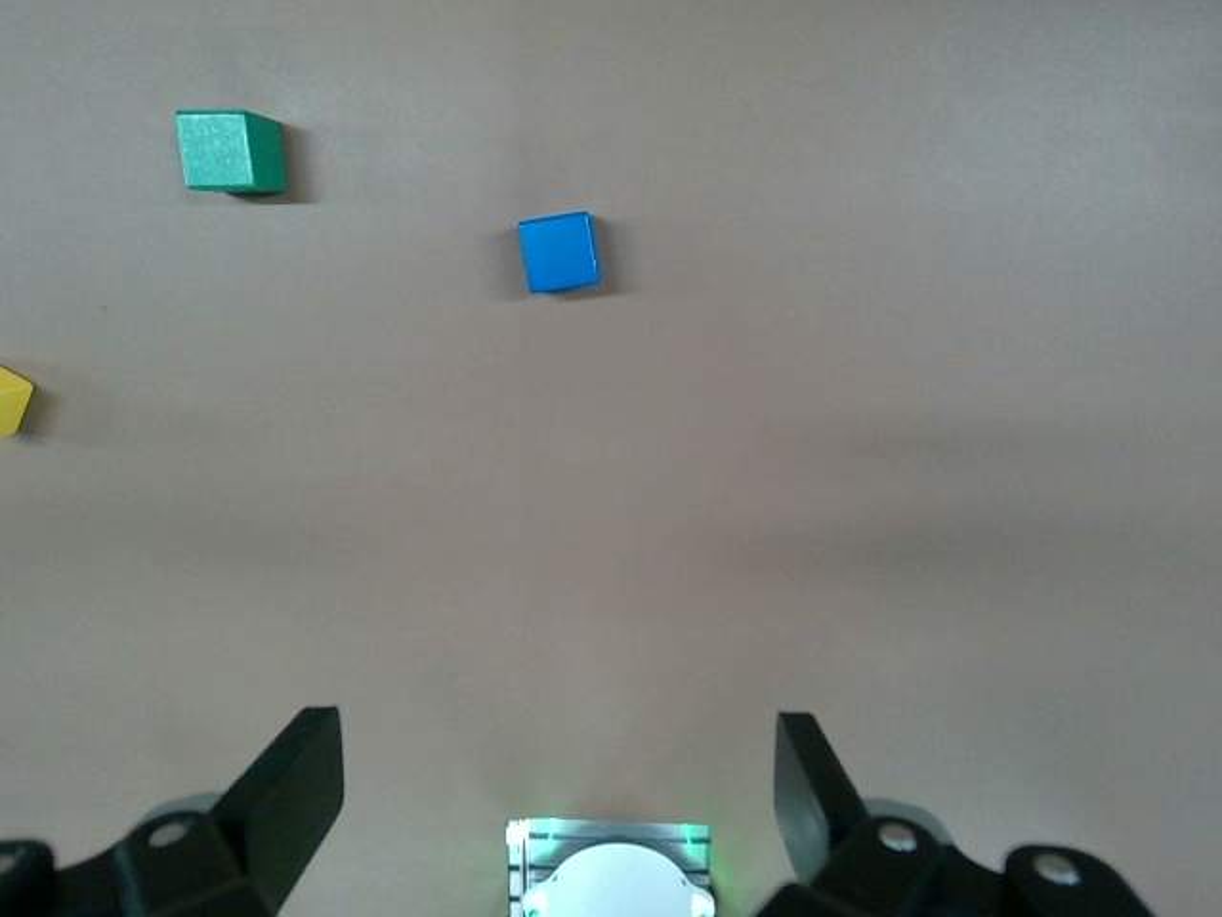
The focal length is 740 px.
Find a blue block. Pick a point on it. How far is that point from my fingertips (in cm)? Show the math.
Where the fingertips would meet: pixel (567, 731), depth ≈ 16.4 cm
Blue block: pixel (558, 243), depth ≈ 50.1 cm
Ahead = object depth - fingertip depth = 50.1 - 16.4 = 33.7 cm
Right of the fingertips ≈ -2.8 cm
Down from the fingertips ≈ -20.8 cm
Straight-line distance = sqrt(ahead^2 + right^2 + down^2) = sqrt(33.7^2 + (-2.8)^2 + (-20.8)^2) = 39.7 cm
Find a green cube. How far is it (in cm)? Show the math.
Position in the image: (231, 151)
Edges: (231, 111), (231, 191)
Apparent size = 191 - 111 = 80 px
True size ≈ 5.1 cm
Distance = focal length * true size / apparent size = 740 * 5.1 / 80 = 47.2 cm
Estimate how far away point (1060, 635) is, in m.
0.643
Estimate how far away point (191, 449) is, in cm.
60.5
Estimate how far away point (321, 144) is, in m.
0.538
